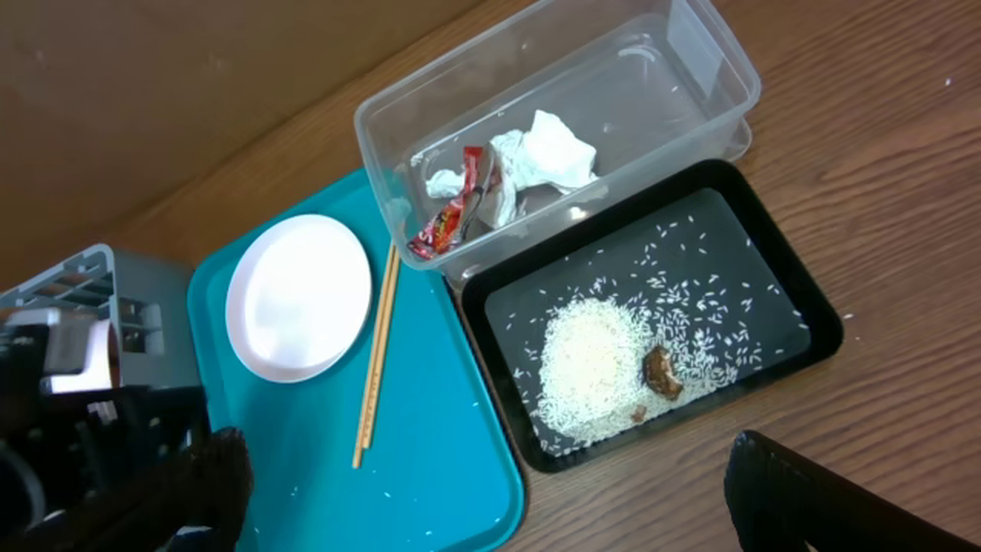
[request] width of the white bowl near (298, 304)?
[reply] 186 millimeters
